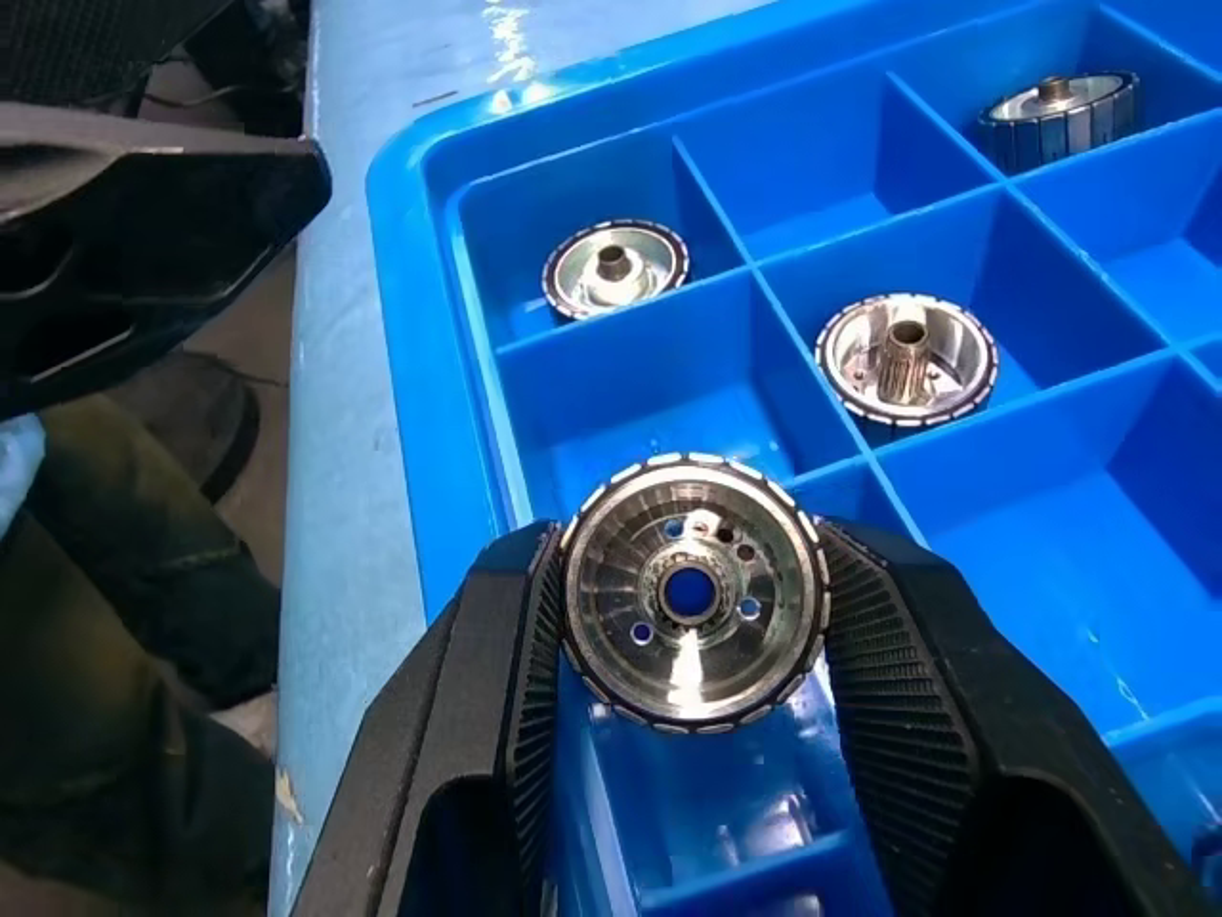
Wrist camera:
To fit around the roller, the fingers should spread 3.3 cm.
